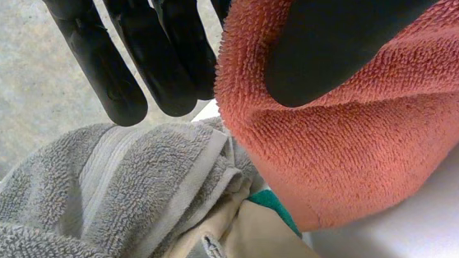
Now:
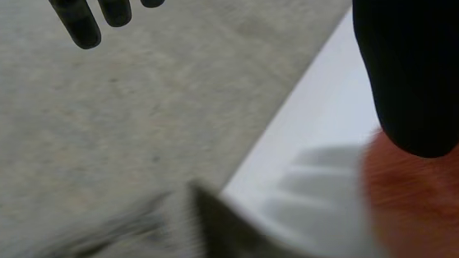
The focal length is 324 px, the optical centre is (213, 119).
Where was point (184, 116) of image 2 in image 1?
hidden
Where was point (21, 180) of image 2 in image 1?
[78, 78]
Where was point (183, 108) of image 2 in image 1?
hidden
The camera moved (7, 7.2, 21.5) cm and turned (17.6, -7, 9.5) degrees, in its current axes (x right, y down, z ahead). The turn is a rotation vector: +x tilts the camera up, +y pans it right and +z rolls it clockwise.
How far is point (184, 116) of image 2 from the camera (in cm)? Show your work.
In image 1: hidden, so can't triangulate
Depth: about 45.0 cm
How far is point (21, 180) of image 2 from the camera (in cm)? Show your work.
In image 1: (78, 78)
Lens distortion: small
With the camera's turn undone = (78, 78) rotated by (-17.6, 7, -9.5) degrees = (124, 197)
Shift in x = 124 - 21 = 103 px
Pixels from centre = 124 - 213 = -89 px
Depth = (focal length * move right - pixels from centre * move ahead) / shift = (324 * 7 - (-89) * 21.5) / 103 = (2268 - (-1913.5)) / 103 = 4181.5 / 103 = 40.6 cm
